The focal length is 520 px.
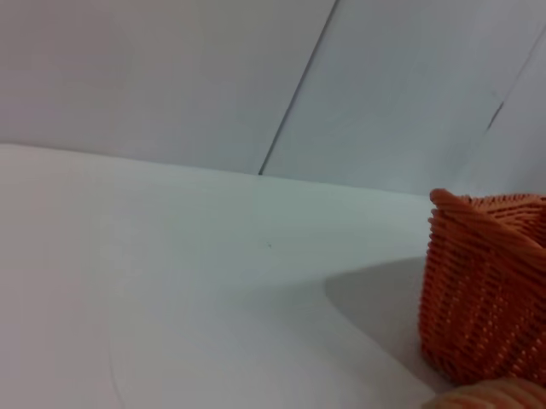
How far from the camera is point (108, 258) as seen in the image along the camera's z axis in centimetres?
30.6

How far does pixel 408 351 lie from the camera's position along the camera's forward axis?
0.35 m

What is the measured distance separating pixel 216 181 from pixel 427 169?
33.9 cm

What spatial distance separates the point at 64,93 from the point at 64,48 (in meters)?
0.03

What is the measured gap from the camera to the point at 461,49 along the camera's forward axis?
580 mm

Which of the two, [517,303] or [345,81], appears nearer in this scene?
[517,303]

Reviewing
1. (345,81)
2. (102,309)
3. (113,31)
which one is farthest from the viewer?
(345,81)

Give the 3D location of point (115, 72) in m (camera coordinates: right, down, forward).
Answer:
(-0.111, -0.099, 0.384)

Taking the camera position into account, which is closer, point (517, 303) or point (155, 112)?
point (517, 303)

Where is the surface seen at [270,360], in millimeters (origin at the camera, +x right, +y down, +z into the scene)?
(2, 83, 282)

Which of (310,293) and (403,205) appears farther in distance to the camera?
(403,205)

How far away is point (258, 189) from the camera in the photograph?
50.0 cm

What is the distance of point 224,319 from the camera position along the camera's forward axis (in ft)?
0.97

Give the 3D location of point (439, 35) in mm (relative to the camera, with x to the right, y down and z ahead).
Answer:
(180, -179, 547)

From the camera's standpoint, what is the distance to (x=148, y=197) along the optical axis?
39.6 cm

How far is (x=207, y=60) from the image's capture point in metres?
0.42

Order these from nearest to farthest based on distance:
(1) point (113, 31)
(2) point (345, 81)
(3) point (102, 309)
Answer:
1. (3) point (102, 309)
2. (1) point (113, 31)
3. (2) point (345, 81)

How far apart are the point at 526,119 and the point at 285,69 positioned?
457mm

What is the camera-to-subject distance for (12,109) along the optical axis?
361mm

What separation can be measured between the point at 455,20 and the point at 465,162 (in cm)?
24.3

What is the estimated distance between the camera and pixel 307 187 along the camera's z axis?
1.849 feet

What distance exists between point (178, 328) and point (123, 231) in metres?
0.09

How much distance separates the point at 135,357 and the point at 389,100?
0.42 metres
